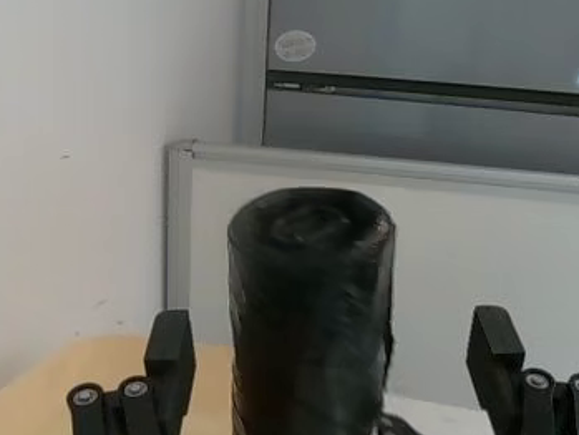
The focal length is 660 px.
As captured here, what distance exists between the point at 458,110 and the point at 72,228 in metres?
0.759

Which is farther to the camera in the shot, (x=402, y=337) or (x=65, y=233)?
(x=402, y=337)

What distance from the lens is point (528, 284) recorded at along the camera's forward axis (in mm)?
790

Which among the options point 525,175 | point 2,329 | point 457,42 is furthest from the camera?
point 457,42

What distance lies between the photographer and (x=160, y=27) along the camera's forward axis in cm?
79.1

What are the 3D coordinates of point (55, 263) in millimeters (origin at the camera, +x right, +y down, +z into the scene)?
(-224, 45, 640)

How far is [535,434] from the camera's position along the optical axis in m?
0.140

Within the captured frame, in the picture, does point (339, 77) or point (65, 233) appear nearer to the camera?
point (65, 233)

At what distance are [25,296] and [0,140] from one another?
146 mm

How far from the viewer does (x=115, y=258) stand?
2.493ft

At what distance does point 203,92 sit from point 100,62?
29.8 cm

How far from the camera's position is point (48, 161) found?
60.6cm

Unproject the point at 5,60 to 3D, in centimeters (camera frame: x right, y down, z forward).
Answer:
(-22.1, -12.2, 53.0)

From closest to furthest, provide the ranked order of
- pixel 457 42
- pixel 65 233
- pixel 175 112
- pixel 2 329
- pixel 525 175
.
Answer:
pixel 2 329 → pixel 65 233 → pixel 525 175 → pixel 175 112 → pixel 457 42

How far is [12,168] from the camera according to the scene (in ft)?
1.826

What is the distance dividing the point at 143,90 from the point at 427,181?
1.152 ft

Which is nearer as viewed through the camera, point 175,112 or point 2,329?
point 2,329

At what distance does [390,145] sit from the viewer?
120.4 centimetres

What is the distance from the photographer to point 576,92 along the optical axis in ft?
3.724

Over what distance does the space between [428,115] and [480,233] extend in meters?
0.443

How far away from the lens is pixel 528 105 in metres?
1.150

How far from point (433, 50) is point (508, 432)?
1.091 m

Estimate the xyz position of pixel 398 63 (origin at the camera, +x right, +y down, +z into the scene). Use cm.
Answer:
(19.7, -27.3, 117.7)
